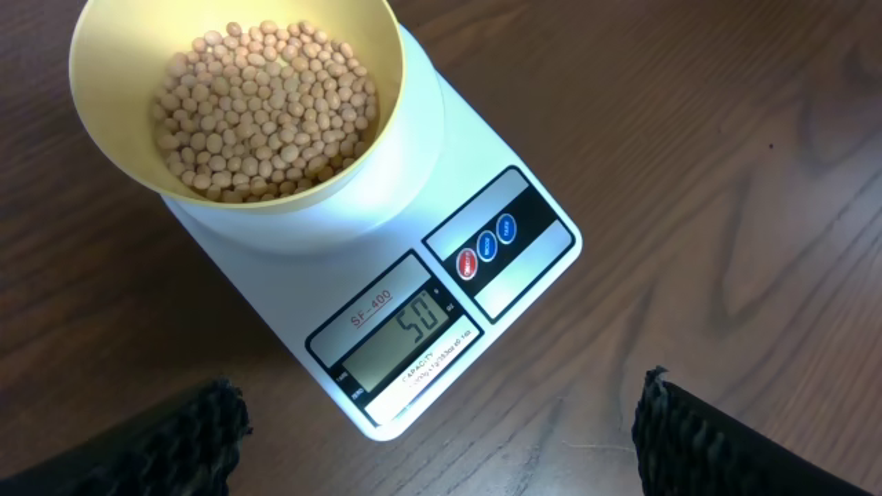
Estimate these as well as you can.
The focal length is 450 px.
**Tell me the sideways offset of the white scale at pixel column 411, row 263 relative to the end effector. Use inches.**
left 0.6

**Identify the one nearer the gripper fingertips: the pale yellow bowl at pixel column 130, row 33 or the display.**
display

**Are my finger tips less than 3 in off from the red button? Yes or no?**
no

